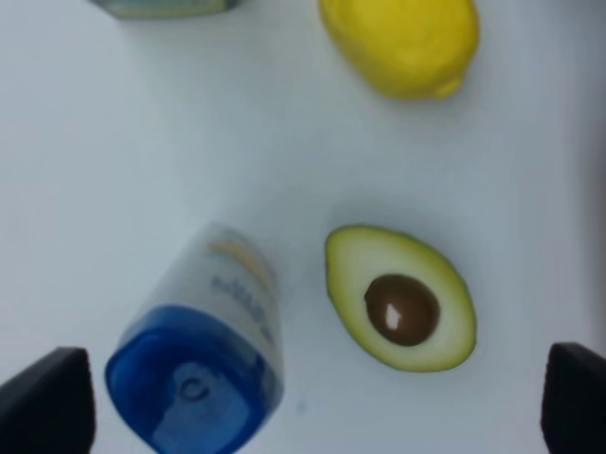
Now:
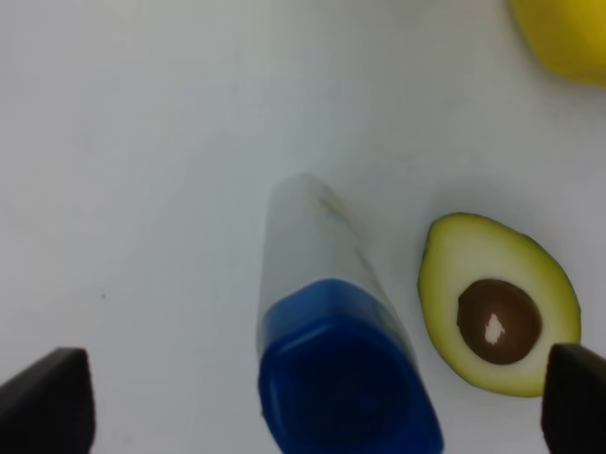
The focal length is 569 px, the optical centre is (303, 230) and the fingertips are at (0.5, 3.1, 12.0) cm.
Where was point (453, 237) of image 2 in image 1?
[344, 247]
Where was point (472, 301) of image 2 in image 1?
[373, 297]
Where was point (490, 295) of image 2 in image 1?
[386, 289]
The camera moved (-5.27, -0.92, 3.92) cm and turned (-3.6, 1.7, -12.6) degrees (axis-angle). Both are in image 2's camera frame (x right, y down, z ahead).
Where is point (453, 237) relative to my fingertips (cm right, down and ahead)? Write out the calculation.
Same point in image 1: (344, 247)
Lens distortion: small
Without the rotation = (344, 247) rotated by (3.6, -1.7, 12.6) degrees = (326, 218)
Shift in x = 326 - 453 = -127 px
Pixels from centre = 326 - 303 = 23 px
Depth = (focal length × move right - pixels from centre × move ahead) / shift = (569 × (-5.27) - 23 × 3.92) / (-127) = (-2998.63 - 90.16) / (-127) = -3088.79 / (-127) = 24.3 cm
Right of the camera = (x - centre x) × depth / focal length = (453 - 303) × 24.3 / 569 = 6.4 cm
Down from the camera = (y - centre y) × depth / focal length = (237 - 230) × 24.3 / 569 = 0.3 cm
From the fingertips = (right, down, depth) - fingertips = (6.4, 0.3, 24.3) - (0.5, 3.1, 12.0) = (5.9, -2.8, 12.3) cm
Between the fingers? no
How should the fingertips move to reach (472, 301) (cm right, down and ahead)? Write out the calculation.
Same point in image 1: (373, 297)
Lens distortion: small
Without the rotation = (373, 297) rotated by (3.6, -1.7, 12.6) degrees = (343, 273)
Shift in x = 343 - 472 = -129 px
Pixels from centre = 343 - 303 = 40 px
Depth = (focal length × move right - pixels from centre × move ahead) / shift = (569 × (-5.27) - 40 × 3.92) / (-129) = (-2998.63 - 156.8) / (-129) = -3155.43 / (-129) = 24.5 cm
Right of the camera = (x - centre x) × depth / focal length = (472 - 303) × 24.5 / 569 = 7.3 cm
Down from the camera = (y - centre y) × depth / focal length = (301 - 230) × 24.5 / 569 = 3.1 cm
From the fingertips = (right, down, depth) - fingertips = (7.3, 3.1, 24.5) - (0.5, 3.1, 12.0) = (6.8, 0.0, 12.5) cm
Between the fingers? no
